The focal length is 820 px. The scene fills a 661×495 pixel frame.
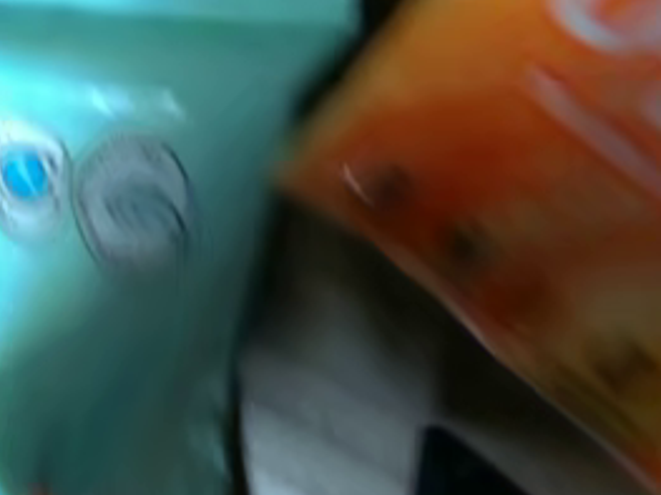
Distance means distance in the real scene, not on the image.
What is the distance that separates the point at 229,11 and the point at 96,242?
0.085ft

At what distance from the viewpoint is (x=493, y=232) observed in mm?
74

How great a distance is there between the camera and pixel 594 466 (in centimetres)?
10.9

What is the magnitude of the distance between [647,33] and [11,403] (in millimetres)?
70

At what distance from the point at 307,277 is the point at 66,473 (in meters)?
0.039

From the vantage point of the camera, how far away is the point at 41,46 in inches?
2.87

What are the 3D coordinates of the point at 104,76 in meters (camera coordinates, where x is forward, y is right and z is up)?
(0.073, -0.021, 0.016)

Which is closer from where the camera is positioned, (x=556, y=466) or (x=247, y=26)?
(x=247, y=26)

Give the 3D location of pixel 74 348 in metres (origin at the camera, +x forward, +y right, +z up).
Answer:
(0.084, -0.027, -0.011)

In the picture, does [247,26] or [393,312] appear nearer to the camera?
[247,26]

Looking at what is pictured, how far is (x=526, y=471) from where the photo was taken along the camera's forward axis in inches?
4.33

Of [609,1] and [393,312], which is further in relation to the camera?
[393,312]

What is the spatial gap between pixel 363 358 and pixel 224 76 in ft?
0.156

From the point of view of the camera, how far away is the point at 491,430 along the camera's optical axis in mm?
109

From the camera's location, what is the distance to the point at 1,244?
0.262 feet

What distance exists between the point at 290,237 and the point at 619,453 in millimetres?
46

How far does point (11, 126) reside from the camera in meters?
0.075

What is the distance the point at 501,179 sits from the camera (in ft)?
0.237

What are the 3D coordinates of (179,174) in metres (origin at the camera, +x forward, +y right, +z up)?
(0.077, -0.015, 0.007)

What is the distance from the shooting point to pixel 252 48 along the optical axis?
0.246ft
